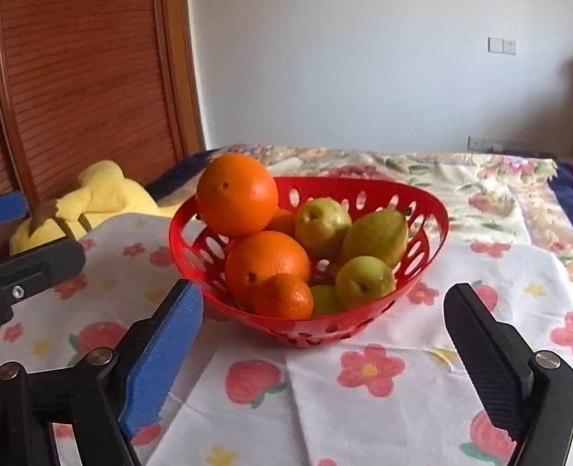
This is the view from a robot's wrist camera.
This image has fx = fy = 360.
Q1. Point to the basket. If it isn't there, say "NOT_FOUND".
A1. column 429, row 221

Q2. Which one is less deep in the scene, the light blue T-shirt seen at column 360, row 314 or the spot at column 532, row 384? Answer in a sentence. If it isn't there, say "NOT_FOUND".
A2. NOT_FOUND

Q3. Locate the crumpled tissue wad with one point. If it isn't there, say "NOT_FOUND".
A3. NOT_FOUND

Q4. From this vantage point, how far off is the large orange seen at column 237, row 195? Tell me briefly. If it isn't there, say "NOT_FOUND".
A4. 12.1 in, roughly.

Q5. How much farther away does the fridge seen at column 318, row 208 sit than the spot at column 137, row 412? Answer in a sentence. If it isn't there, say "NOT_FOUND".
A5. NOT_FOUND

